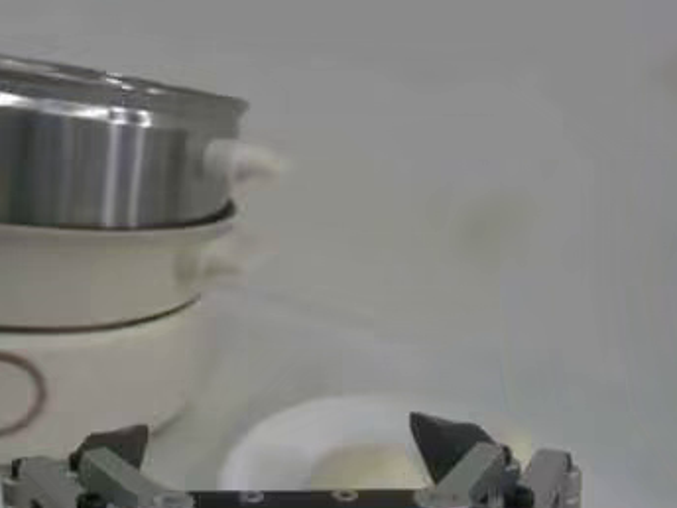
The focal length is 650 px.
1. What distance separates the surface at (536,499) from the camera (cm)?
15.9 centimeters.
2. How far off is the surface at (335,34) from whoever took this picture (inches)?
27.0 inches.
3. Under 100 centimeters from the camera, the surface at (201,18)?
Yep.
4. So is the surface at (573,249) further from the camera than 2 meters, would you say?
Nope.
